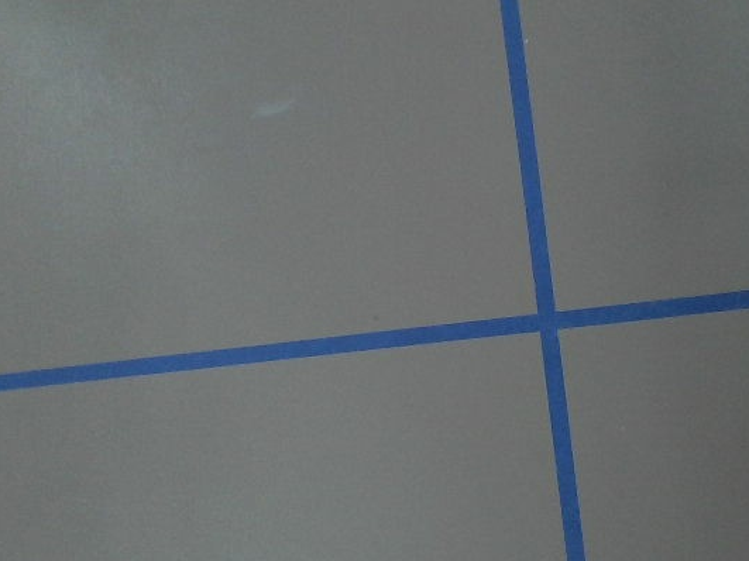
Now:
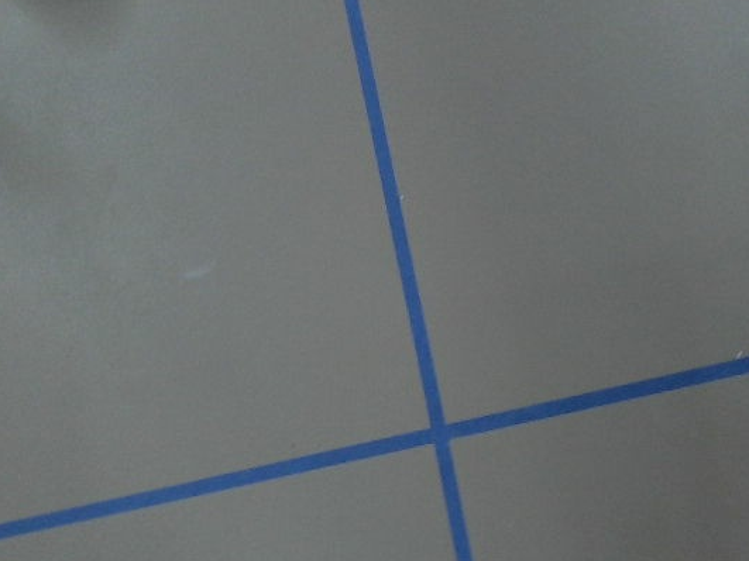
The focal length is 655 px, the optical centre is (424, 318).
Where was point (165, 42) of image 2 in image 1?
out of view
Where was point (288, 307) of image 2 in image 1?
[381, 158]
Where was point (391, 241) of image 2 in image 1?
[511, 89]
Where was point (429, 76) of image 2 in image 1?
out of view
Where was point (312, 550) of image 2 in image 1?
[389, 438]
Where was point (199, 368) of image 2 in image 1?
[271, 221]
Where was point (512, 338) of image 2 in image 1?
[646, 219]
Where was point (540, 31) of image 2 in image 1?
out of view
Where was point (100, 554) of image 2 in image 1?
[147, 421]
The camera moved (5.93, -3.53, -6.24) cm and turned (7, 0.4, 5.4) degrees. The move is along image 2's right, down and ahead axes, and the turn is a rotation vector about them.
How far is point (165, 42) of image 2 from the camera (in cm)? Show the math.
In image 1: out of view, so can't triangulate
Depth ~ 48.0 cm
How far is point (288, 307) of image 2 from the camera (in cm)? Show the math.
In image 1: (381, 158)
Lens distortion: small
With the camera's turn undone = (381, 158) rotated by (-7, -0.4, -5.4) degrees = (367, 245)
Disparity in x = 367 - 288 = 79 px
Pixels from centre = 367 - 424 = -57 px
Depth = (focal length * move right - pixels from centre * move ahead) / disparity = (655 * 5.93 - (-57) * (-6.24)) / 79 = (3884.15 - 355.68) / 79 = 3528.47 / 79 = 44.7 cm
